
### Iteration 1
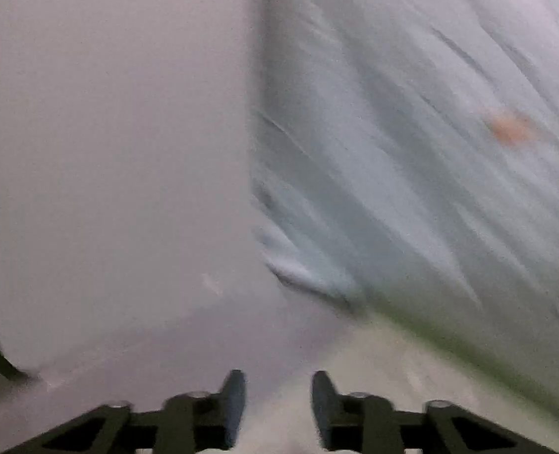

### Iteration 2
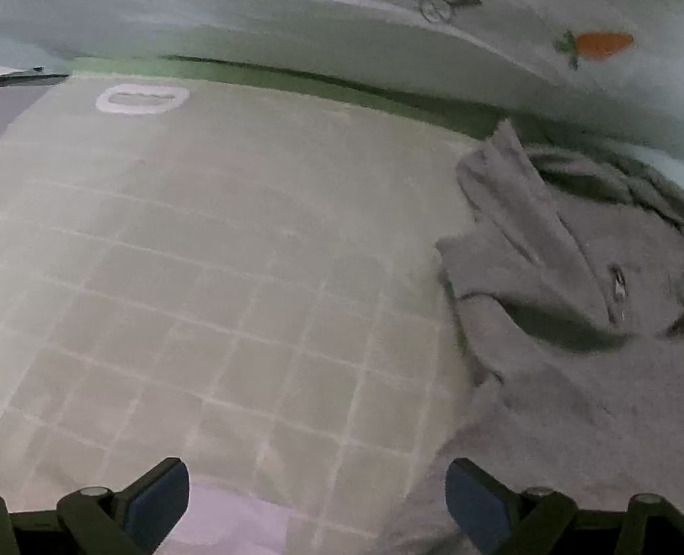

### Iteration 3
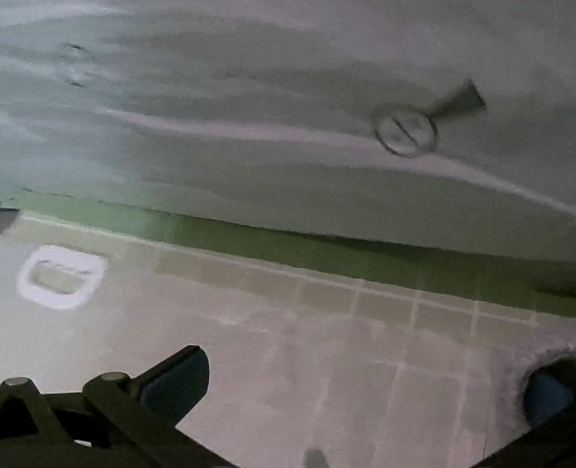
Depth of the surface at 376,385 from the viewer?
Close to 22.8 centimeters.
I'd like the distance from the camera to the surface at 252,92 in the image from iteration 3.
Its depth is about 20.0 centimeters.
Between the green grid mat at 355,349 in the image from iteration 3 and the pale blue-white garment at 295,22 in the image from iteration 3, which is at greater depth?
The more distant is the green grid mat.
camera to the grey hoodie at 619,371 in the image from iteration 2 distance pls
28.9 centimeters, roughly.
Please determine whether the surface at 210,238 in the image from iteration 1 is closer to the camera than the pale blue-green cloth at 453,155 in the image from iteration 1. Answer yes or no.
No
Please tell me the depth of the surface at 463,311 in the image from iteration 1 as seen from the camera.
About 39.8 centimeters.
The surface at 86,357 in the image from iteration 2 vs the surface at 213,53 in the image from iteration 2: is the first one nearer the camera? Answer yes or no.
Yes
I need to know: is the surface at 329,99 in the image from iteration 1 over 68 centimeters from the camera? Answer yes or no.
No
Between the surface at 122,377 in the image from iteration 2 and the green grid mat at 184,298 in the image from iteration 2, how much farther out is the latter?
4.2 centimeters.
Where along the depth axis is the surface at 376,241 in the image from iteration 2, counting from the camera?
That's 34.5 centimeters.
